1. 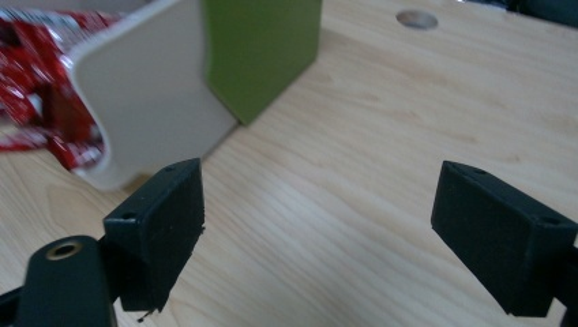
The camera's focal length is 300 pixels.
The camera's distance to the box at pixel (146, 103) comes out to 15.1cm.
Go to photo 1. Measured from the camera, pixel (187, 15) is 14.7cm away.
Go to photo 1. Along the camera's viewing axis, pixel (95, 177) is 15.8cm out.
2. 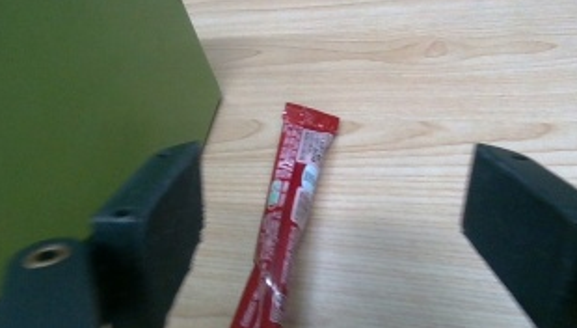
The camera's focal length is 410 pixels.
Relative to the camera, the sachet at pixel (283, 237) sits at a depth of 15.6cm.
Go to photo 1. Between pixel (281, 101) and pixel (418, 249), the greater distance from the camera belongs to pixel (281, 101).
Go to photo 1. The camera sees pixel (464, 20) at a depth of 35.8cm.
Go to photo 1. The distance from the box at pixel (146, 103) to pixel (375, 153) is 16.2cm.
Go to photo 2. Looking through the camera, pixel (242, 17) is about 28.5cm away.
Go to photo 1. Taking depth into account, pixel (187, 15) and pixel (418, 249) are 18.6cm apart.
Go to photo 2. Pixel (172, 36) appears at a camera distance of 17.8cm.
